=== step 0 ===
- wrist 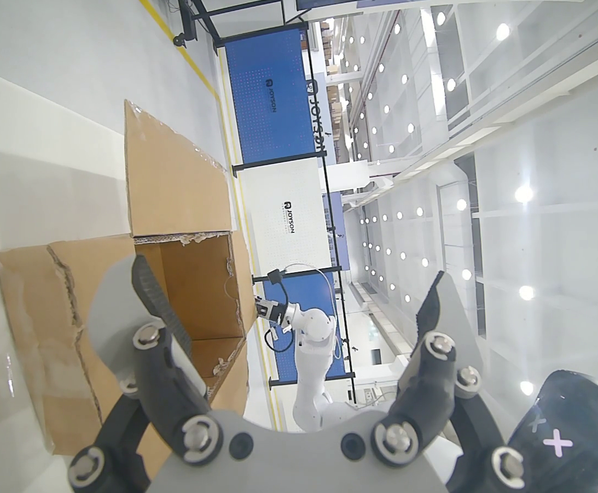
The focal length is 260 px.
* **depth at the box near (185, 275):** 0.54 m
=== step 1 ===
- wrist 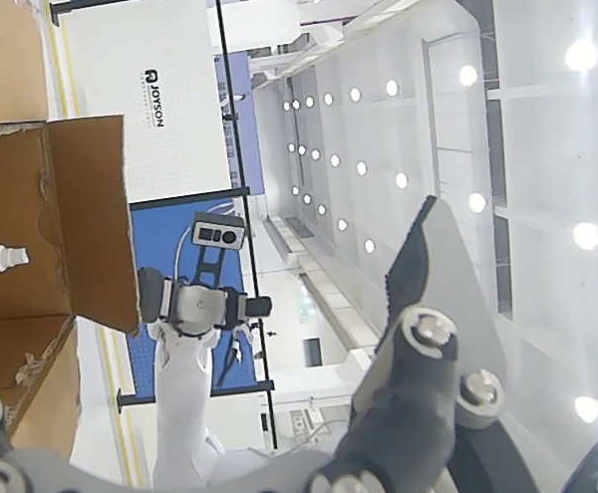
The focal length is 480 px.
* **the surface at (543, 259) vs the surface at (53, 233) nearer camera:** the surface at (53, 233)
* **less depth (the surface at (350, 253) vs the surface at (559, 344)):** the surface at (559, 344)
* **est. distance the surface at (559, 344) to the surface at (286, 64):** 4.51 m
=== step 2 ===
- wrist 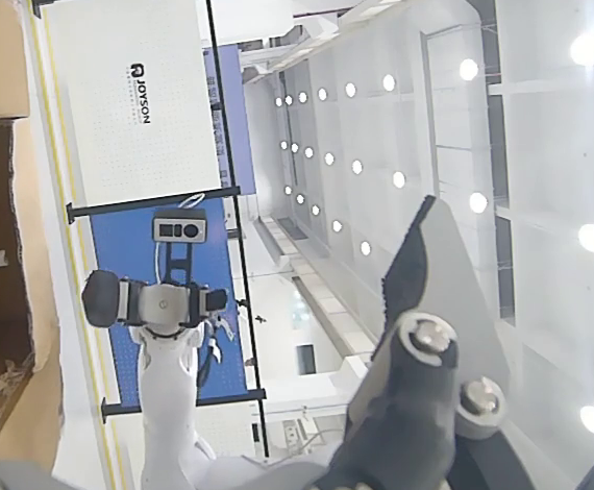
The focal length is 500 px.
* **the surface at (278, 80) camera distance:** 7.24 m
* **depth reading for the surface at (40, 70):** 2.77 m
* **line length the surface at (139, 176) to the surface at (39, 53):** 1.02 m
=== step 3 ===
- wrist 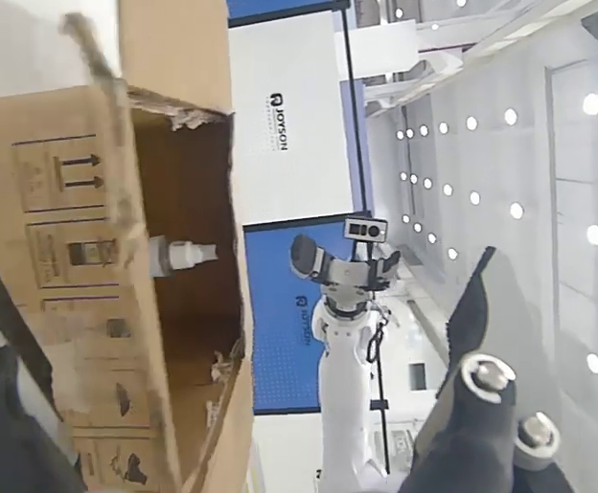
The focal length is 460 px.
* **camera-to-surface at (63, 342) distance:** 0.22 m
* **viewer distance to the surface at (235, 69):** 3.07 m
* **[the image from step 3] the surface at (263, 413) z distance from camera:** 3.67 m
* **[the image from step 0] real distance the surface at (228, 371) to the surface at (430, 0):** 4.11 m
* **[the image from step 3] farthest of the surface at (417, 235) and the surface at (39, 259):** the surface at (417, 235)
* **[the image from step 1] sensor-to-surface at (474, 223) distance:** 5.40 m
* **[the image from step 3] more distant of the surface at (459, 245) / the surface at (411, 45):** the surface at (459, 245)
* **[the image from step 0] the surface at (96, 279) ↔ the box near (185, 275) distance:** 0.31 m
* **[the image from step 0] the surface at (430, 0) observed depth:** 2.83 m
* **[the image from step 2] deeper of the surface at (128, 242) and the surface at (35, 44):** the surface at (128, 242)
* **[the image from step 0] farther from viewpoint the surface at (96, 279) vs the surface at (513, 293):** the surface at (513, 293)
